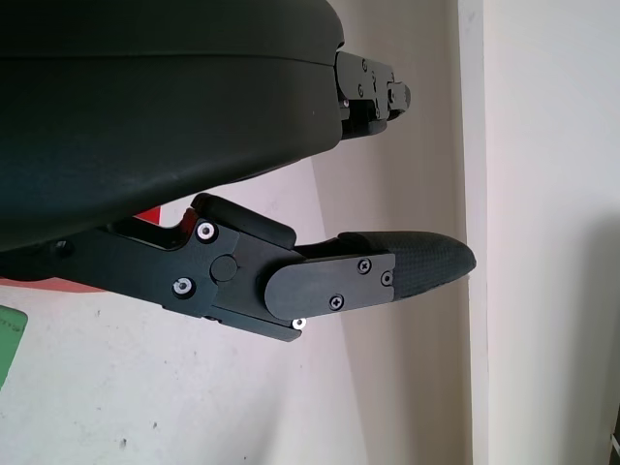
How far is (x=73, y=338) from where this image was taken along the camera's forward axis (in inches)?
7.12

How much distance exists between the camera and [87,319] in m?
0.190

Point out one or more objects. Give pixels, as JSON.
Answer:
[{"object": "green block", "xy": [7, 339]}, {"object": "red block", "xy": [38, 284]}]

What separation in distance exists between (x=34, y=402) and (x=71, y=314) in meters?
0.039

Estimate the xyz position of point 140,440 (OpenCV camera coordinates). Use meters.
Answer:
(-0.099, 0.124, 0.220)

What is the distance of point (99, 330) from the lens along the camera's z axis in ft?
0.648

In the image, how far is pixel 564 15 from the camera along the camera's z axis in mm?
373

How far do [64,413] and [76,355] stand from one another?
0.025 m

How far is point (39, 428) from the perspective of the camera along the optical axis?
15.8 centimetres

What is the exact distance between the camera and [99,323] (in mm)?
198

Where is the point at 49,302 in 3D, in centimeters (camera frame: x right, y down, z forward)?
(-11.8, 3.4, 17.1)

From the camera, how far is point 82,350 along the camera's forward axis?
0.610 ft

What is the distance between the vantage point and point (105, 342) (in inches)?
7.89
